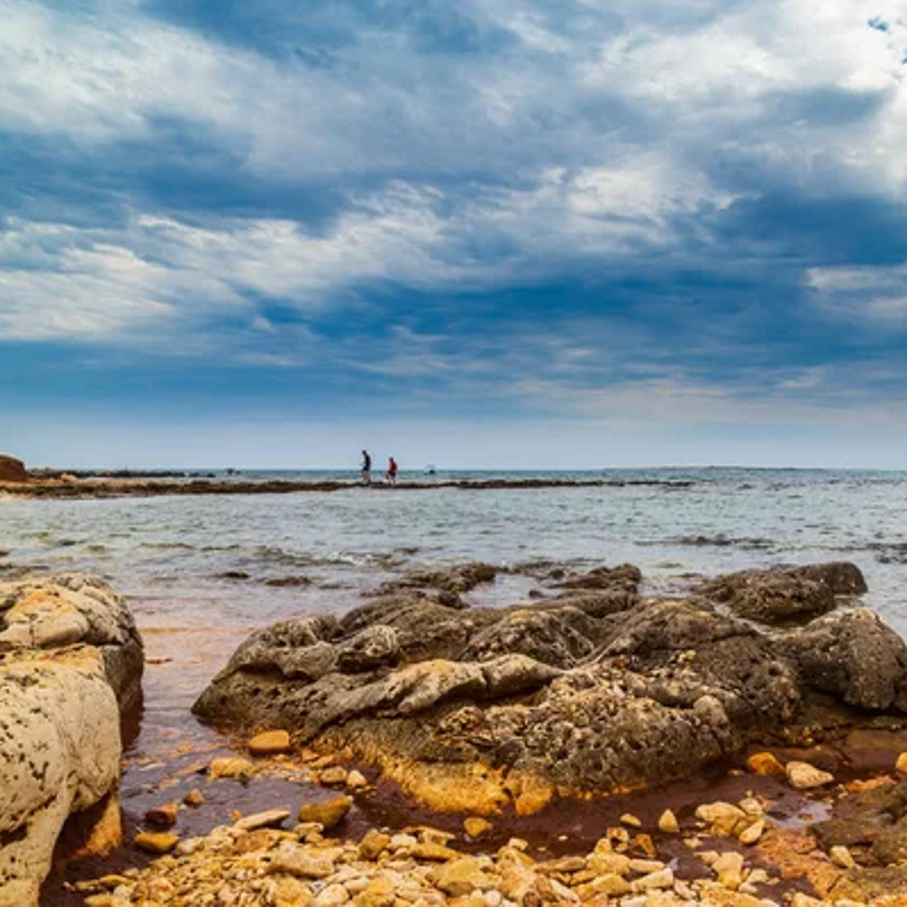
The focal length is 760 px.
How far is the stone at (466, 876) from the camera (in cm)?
463.7
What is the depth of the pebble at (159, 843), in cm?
525.0
